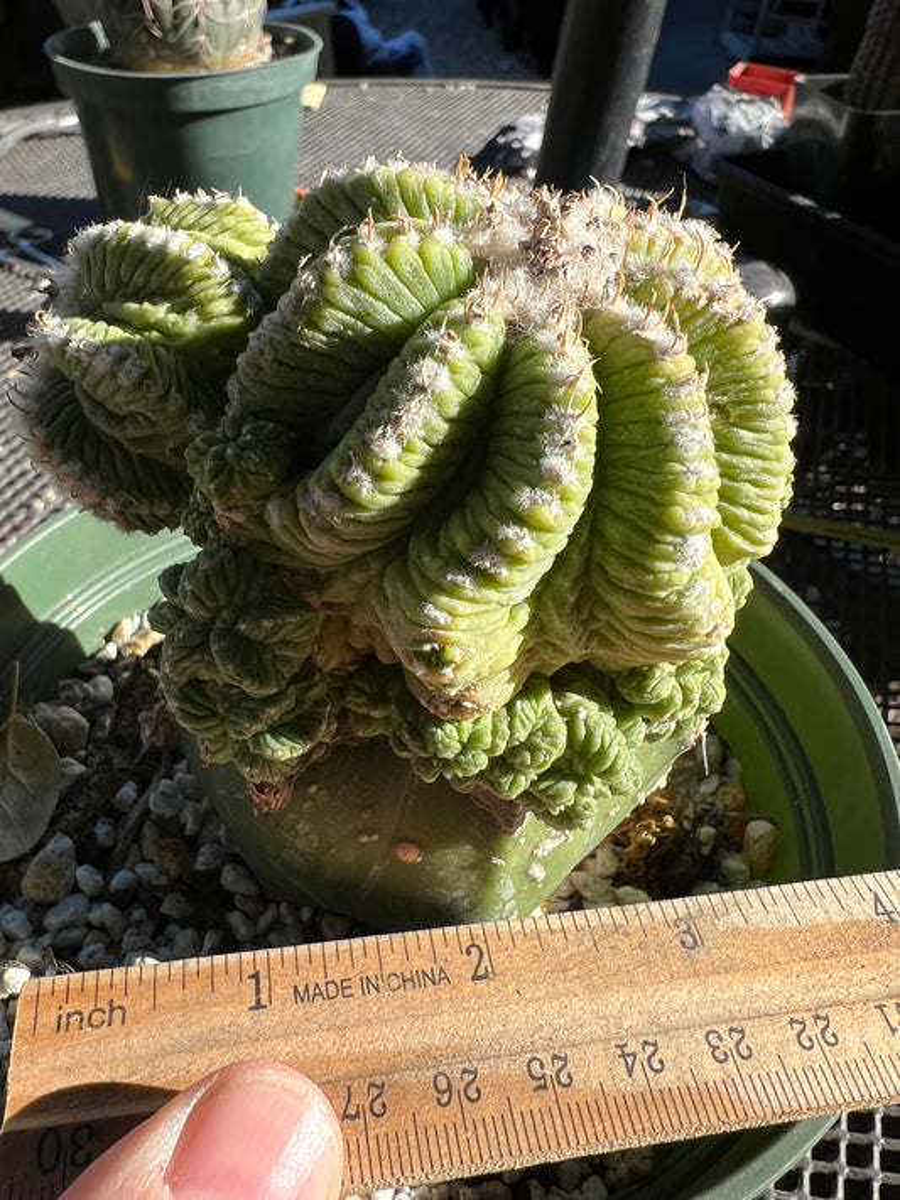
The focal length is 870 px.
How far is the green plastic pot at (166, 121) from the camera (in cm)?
26.6
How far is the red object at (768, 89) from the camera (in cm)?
41.2
